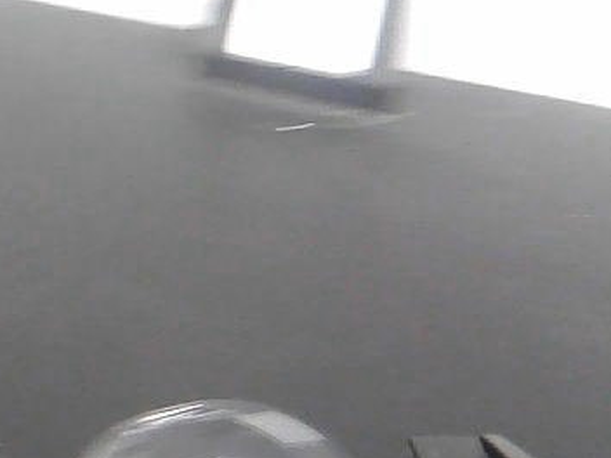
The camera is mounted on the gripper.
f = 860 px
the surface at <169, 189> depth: 50.9 cm
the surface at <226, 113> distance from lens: 60.1 cm
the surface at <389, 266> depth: 48.3 cm
